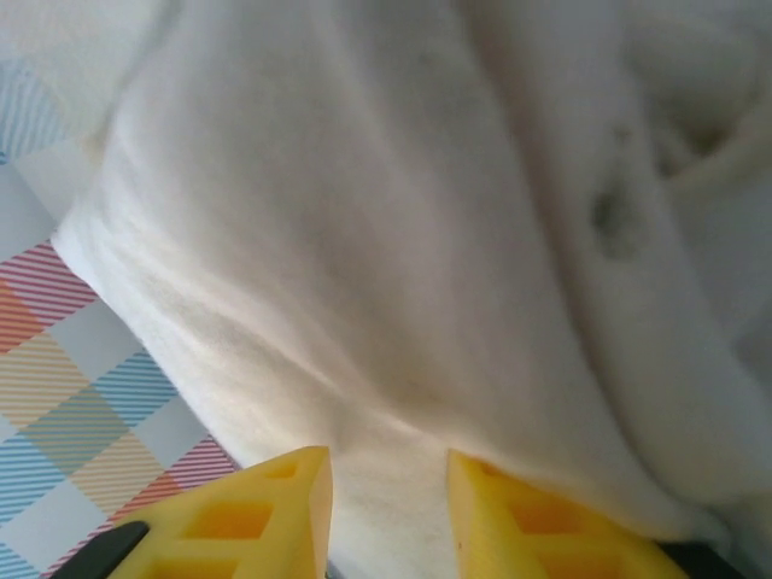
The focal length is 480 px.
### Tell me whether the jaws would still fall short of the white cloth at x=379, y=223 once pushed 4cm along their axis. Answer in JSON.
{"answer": false}

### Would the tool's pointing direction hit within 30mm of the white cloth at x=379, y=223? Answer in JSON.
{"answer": false}

